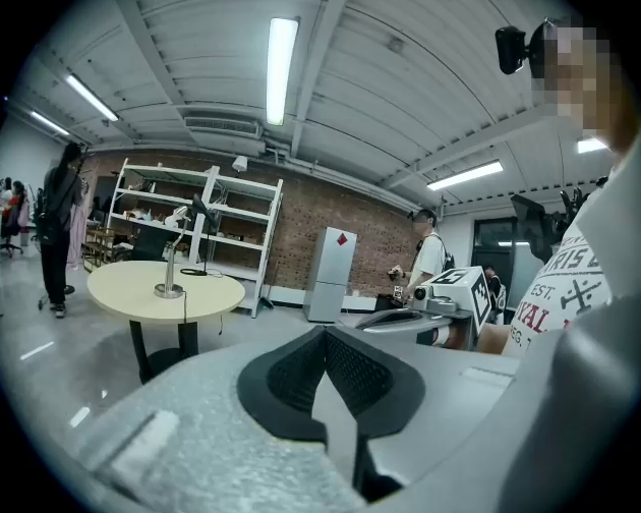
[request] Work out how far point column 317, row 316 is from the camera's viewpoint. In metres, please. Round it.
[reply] Roughly 2.27 m from the viewpoint.
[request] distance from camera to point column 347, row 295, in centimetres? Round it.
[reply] Somewhere near 301 cm.
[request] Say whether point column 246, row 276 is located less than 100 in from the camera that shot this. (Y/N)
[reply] Y
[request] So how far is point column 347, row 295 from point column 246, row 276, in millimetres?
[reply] Estimated: 1943 mm.
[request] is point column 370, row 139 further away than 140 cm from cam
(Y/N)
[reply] Y
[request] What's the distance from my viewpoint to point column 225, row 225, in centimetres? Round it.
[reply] 233 cm, roughly.
